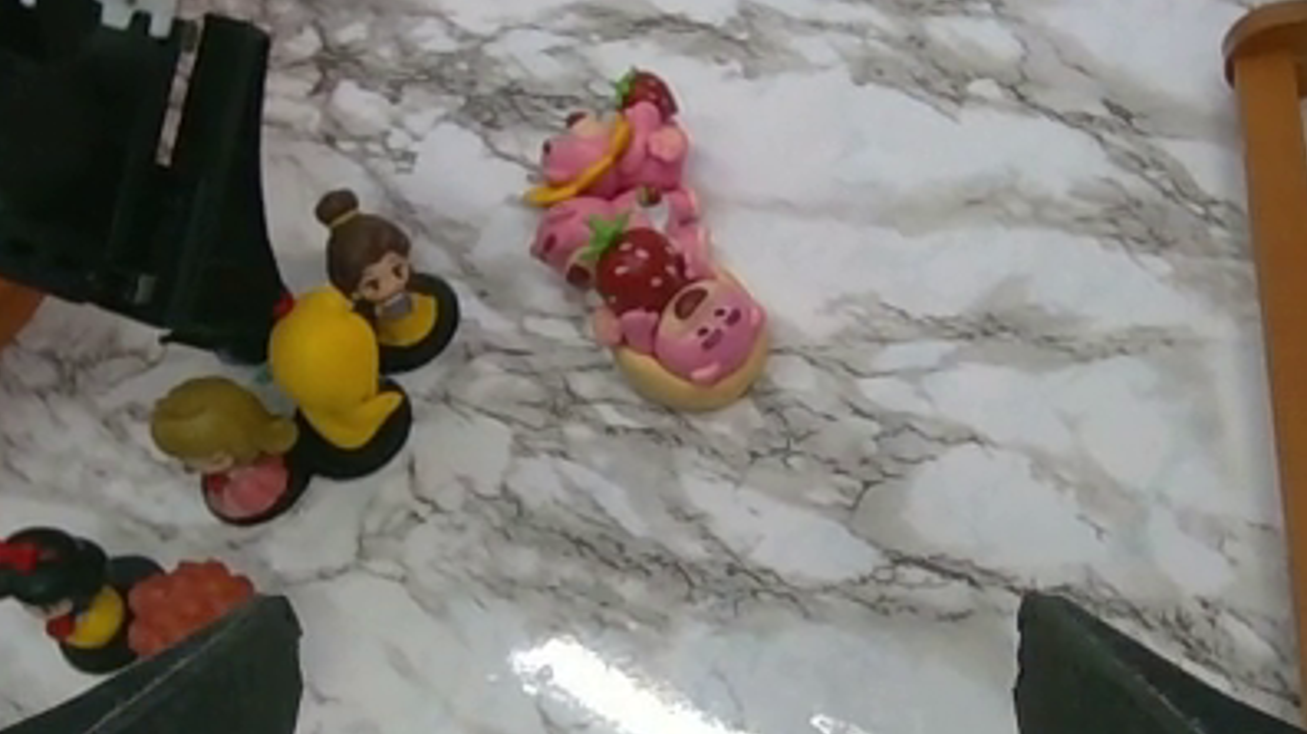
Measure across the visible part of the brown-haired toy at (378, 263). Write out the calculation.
Real span ≈ 7.1 cm
Endpoints: (336, 192), (434, 356)
Apparent span = sqrt((434 - 336)^2 + (356 - 192)^2) = 191 px
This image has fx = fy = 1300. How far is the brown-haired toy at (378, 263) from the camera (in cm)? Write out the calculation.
Depth = focal length * real span / apparent span = 1300 * 7.1 / 191 = 48.3 cm
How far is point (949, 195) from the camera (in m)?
0.494
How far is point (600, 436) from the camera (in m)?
0.474
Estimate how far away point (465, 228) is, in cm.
53.0
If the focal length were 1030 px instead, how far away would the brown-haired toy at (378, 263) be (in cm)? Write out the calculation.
Depth = focal length * real span / apparent span = 1030 * 7.1 / 191 = 38.3 cm
